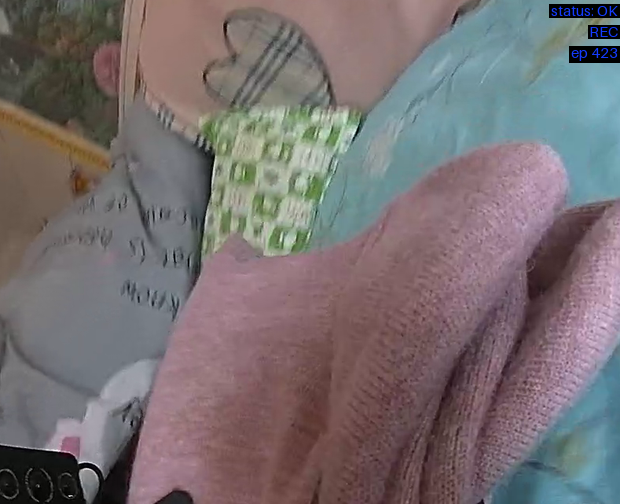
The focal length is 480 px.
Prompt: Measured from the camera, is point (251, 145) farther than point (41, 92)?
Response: No.

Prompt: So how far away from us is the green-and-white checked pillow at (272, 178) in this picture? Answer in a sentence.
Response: The green-and-white checked pillow at (272, 178) appears at a camera distance of 63.1 cm.

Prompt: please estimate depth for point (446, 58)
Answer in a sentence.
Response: From the viewpoint of this photo, point (446, 58) is 40.6 cm away.

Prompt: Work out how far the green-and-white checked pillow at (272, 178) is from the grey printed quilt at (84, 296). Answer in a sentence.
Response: The estimated distance from the grey printed quilt at (84, 296) to the green-and-white checked pillow at (272, 178) is 31.9 cm.

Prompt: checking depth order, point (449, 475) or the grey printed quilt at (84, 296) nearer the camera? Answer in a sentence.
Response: Point (449, 475) and the grey printed quilt at (84, 296) differ in depth, and the closer of them is point (449, 475).

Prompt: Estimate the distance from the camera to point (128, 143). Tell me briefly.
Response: The z-distance from the camera to point (128, 143) is 81.5 cm.

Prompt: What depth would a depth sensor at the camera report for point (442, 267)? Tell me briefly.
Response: The z-distance from the camera to point (442, 267) is 9.4 cm.

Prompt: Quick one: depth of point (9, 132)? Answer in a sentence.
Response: Judging by eye, point (9, 132) is 158.0 cm from the camera.

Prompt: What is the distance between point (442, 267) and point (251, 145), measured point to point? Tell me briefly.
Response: Point (442, 267) and point (251, 145) sit about 59.0 cm from each other.

